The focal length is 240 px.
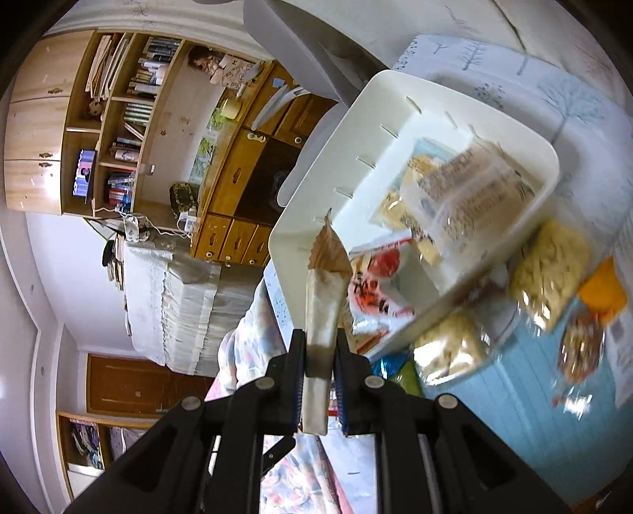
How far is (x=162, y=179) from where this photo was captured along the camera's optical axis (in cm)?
135.8

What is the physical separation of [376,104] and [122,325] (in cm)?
289.9

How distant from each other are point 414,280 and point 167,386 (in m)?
3.553

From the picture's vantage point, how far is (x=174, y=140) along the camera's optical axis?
3.966 feet

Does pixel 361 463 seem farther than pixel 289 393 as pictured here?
Yes

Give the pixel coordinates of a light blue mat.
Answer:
[526,380]

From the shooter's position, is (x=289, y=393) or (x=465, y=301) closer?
(x=289, y=393)

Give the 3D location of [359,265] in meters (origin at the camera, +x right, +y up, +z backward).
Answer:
(0.045, 0.007, -0.257)

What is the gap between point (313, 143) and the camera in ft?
2.770

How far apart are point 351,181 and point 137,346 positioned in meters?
2.633

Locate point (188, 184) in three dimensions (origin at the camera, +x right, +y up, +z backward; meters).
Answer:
(-0.915, 0.622, -1.470)

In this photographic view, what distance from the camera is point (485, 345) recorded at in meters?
0.171

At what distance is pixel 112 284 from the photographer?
5.123ft

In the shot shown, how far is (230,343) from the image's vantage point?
105.3 cm

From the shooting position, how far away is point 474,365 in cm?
17.4

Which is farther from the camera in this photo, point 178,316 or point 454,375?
point 178,316

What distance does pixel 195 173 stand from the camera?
1.445 m

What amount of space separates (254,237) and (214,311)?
61.6 centimetres
